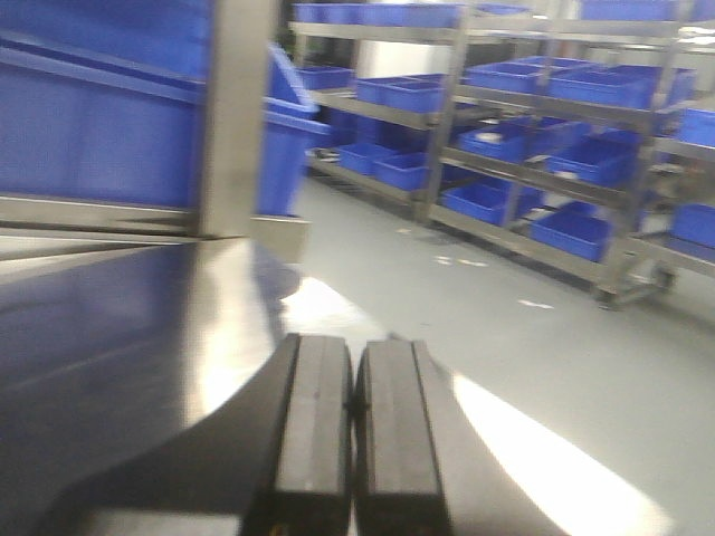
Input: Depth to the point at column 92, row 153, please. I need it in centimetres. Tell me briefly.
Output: The point at column 92, row 153 sits 63.6 cm from the camera.
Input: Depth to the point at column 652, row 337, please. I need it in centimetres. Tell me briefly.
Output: The point at column 652, row 337 sits 241.8 cm from the camera.
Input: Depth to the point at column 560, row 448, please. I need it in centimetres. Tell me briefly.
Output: The point at column 560, row 448 sits 37.5 cm from the camera.
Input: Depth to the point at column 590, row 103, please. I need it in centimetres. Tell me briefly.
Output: The point at column 590, row 103 sits 272.0 cm from the camera.
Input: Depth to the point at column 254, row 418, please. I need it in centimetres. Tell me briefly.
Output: The point at column 254, row 418 sits 8.6 cm from the camera.
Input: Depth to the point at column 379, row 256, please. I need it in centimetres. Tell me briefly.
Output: The point at column 379, row 256 sits 295.4 cm from the camera.
